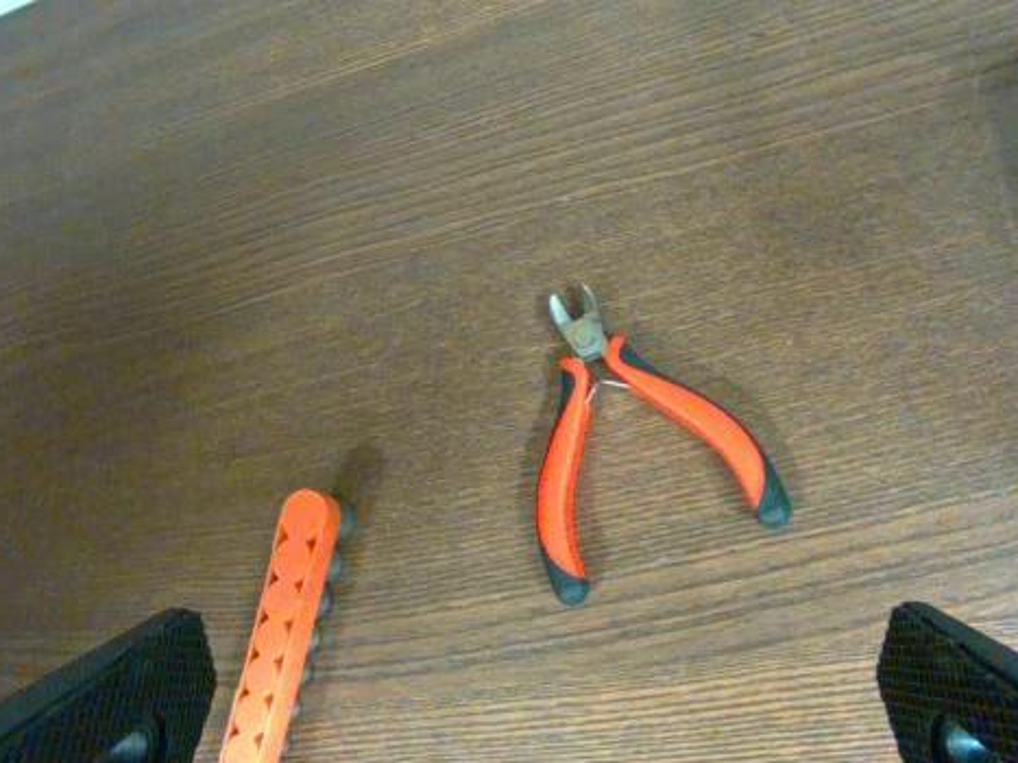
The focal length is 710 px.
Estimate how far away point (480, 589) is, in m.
0.249
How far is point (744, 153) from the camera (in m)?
0.262
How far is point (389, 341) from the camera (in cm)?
28.8
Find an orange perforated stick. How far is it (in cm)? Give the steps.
Pixel: (314, 522)
Endpoints: (254, 634), (308, 650)
Size in pixels = sqrt((308 - 254)**2 + (650 - 634)**2) = 56 px
True size ~ 2.0 cm
Distance from the camera = focal length * true size / size in pixels = 710 * 2.0 / 56 = 25.4 cm
